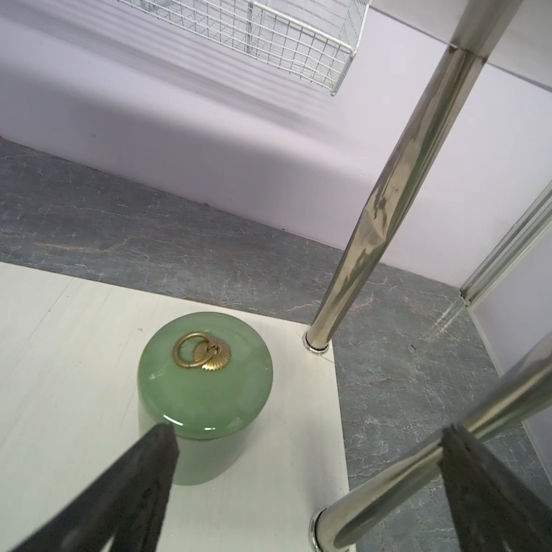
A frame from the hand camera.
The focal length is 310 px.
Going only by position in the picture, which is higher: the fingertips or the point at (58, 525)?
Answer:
The fingertips
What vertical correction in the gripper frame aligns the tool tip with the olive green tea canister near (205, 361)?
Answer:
Down 39 mm
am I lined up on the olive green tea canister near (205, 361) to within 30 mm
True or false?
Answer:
False
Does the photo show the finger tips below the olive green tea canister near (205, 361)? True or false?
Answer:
True
